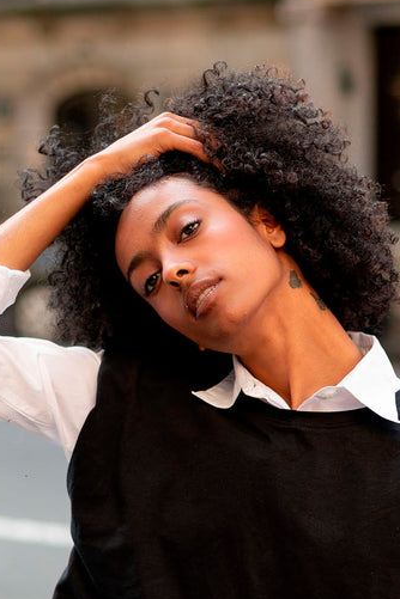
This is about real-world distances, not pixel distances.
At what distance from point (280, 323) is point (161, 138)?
0.29m

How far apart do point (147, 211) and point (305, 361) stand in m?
0.28

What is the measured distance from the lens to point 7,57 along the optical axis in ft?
88.3

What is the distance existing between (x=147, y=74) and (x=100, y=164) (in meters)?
23.6

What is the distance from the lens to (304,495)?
1661 mm

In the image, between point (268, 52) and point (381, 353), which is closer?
point (381, 353)

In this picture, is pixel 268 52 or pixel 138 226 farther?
pixel 268 52

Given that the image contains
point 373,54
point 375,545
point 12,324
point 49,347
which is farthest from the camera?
point 373,54

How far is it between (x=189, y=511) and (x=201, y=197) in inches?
16.4

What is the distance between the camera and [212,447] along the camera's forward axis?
172 cm

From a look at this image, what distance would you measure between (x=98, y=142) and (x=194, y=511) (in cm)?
64

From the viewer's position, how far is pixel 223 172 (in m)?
1.89

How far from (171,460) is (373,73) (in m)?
21.8

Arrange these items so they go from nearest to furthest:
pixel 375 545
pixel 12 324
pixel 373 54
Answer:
pixel 375 545 < pixel 12 324 < pixel 373 54

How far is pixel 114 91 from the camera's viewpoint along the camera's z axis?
2.31 meters

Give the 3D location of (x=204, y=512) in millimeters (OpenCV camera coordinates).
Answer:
(4, 253, 1683)

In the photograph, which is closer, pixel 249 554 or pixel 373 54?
pixel 249 554

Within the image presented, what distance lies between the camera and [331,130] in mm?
2033

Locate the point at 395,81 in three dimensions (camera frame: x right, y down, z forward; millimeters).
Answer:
(3131, -3473, 23000)

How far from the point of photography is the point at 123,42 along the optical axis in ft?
84.0

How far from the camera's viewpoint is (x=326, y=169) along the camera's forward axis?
1.97 meters

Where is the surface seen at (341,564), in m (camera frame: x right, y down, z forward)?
(0.16, 0.31, 1.64)

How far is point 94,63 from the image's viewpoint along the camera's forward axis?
2587 centimetres
